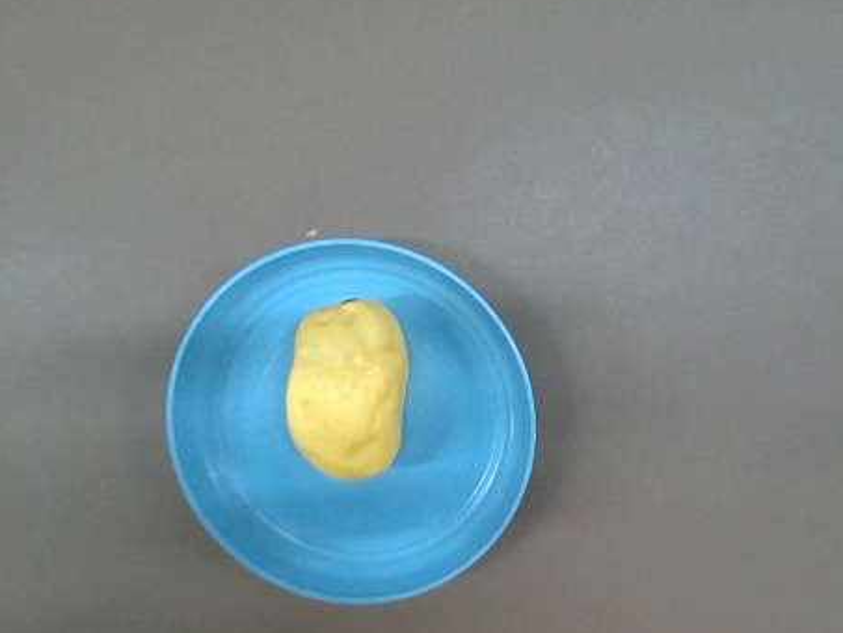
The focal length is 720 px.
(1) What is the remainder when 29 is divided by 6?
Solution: The remainder is 5.
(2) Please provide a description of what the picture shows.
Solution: The picture shows a lumpy yellow object, resembling a potato, lying in a round blue dish on a plain surface.
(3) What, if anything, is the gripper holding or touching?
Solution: No gripper is visible in the photo, and nothing is seen being held or touched.
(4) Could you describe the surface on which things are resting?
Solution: The surface is plain, smooth and brownish grey.
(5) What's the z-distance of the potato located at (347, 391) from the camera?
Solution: The depth is 13.9 in.
